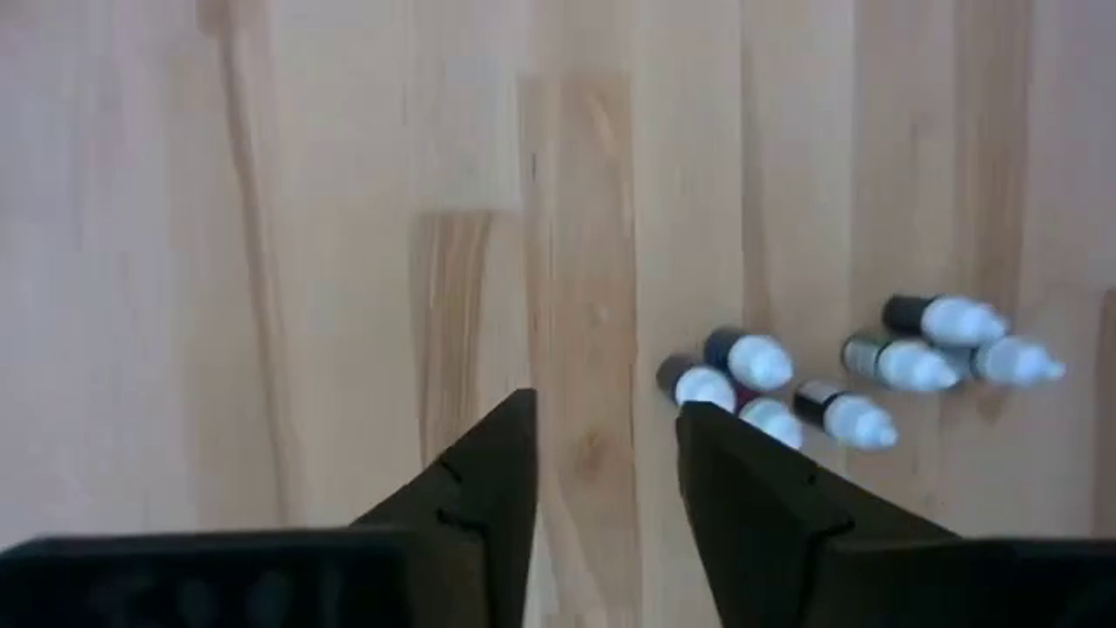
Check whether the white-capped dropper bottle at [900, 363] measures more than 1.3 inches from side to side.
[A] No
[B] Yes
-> A
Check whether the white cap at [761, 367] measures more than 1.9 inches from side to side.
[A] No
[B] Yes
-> A
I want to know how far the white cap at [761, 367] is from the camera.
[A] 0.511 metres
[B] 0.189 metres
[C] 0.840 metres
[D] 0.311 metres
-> B
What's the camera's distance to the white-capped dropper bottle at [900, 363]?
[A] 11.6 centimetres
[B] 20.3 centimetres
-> B
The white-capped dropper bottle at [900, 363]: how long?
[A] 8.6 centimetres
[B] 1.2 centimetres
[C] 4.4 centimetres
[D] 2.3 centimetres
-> C
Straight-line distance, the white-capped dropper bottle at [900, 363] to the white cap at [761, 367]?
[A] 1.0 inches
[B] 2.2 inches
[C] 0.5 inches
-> B
